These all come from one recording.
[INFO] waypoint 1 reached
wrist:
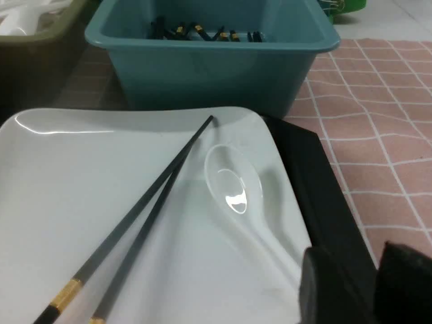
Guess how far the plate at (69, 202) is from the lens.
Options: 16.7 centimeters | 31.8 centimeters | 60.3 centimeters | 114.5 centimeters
31.8 centimeters
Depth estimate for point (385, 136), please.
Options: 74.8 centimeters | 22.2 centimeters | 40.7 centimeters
40.7 centimeters
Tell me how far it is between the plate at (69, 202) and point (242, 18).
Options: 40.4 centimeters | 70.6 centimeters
40.4 centimeters
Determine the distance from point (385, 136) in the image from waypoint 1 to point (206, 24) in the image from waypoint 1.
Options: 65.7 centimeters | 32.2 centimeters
32.2 centimeters
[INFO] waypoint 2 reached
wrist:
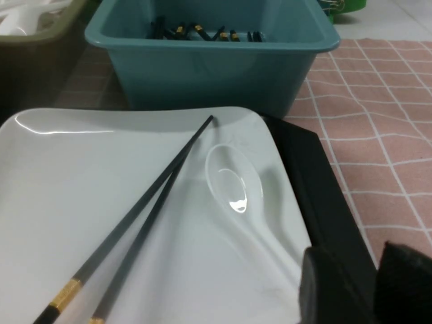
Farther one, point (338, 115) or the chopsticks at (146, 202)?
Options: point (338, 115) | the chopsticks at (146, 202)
point (338, 115)
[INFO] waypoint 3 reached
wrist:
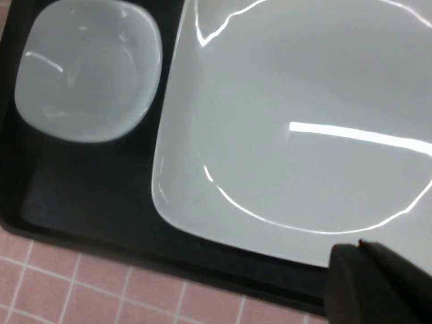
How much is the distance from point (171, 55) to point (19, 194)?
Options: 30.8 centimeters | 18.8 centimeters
18.8 centimeters
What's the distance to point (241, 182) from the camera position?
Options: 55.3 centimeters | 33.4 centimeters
33.4 centimeters
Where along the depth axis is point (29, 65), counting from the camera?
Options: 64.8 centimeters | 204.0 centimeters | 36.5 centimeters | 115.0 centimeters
36.5 centimeters
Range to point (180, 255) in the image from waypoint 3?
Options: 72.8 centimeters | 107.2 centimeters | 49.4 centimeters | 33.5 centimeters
33.5 centimeters
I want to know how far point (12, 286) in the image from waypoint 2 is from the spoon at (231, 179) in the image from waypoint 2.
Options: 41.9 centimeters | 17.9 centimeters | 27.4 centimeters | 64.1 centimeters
17.9 centimeters
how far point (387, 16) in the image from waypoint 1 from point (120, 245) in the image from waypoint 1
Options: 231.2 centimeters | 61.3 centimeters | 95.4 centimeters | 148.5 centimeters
61.3 centimeters
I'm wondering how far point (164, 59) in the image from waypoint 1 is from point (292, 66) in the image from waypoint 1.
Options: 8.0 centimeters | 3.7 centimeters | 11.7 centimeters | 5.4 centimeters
11.7 centimeters
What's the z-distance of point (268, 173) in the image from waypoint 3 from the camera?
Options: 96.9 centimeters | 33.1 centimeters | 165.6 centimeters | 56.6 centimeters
33.1 centimeters
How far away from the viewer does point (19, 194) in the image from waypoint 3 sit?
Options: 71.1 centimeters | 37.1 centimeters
37.1 centimeters
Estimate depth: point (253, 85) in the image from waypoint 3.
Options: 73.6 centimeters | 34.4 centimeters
34.4 centimeters
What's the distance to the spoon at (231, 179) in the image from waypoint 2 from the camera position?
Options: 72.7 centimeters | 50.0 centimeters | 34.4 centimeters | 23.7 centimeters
34.4 centimeters
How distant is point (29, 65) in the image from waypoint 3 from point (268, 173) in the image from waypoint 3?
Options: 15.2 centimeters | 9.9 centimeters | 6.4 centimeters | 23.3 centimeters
23.3 centimeters
